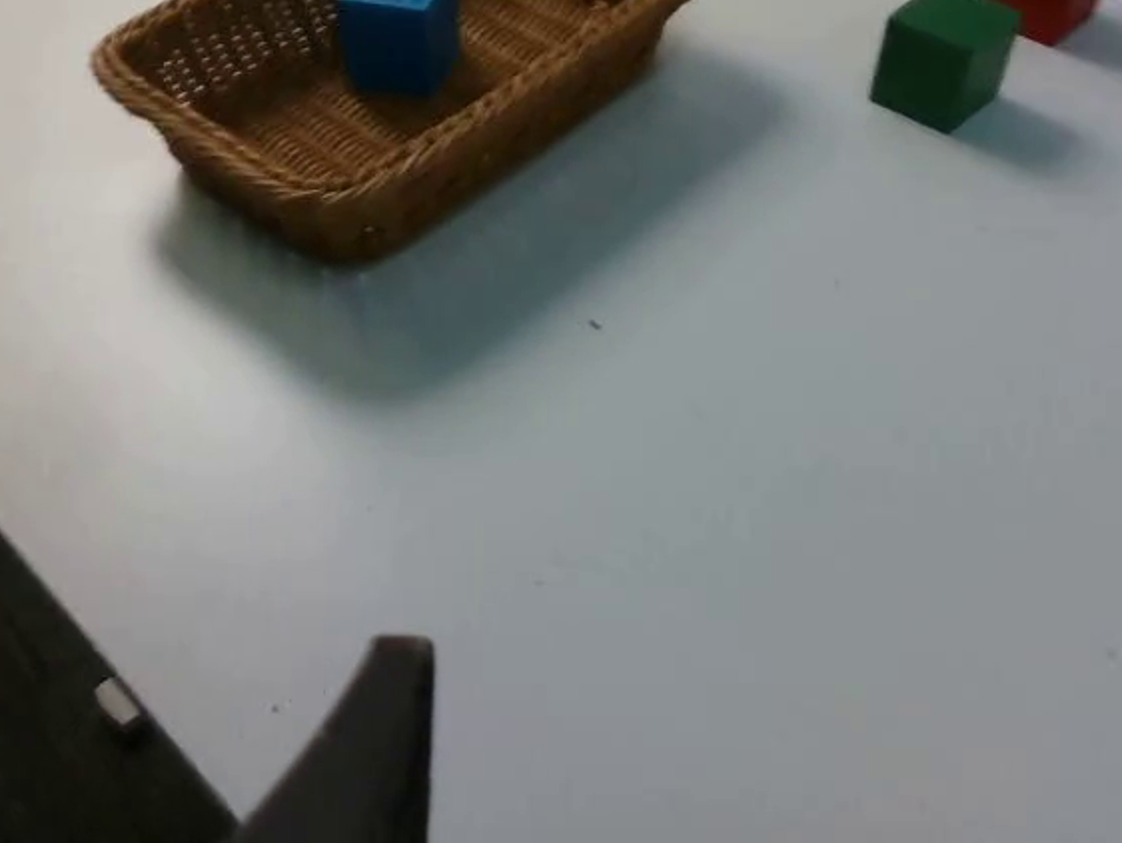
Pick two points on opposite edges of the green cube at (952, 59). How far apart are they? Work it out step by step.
Actual size ≈ 6.6 cm
Edges: (885, 33), (1000, 78)
Apparent size = sqrt((1000 - 885)^2 + (78 - 33)^2) = 123 px
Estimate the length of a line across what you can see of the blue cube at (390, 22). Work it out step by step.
Actual size ≈ 6.4 cm
Edges: (340, 22), (458, 22)
Apparent size = 458 - 340 = 118 px
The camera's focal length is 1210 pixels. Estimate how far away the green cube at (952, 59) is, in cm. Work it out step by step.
Distance = focal length * actual size / apparent size = 1210 * 6.6 / 123 = 64.9 cm
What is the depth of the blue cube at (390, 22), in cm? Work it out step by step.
Distance = focal length * actual size / apparent size = 1210 * 6.4 / 118 = 65.6 cm
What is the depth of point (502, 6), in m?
0.727
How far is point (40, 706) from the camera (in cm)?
134.6
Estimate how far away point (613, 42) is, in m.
0.612
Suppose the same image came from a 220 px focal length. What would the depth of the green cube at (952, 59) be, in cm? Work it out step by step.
Distance = focal length * actual size / apparent size = 220 * 6.6 / 123 = 11.8 cm
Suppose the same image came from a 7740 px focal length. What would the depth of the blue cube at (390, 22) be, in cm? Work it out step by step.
Distance = focal length * actual size / apparent size = 7740 * 6.4 / 118 = 419.8 cm
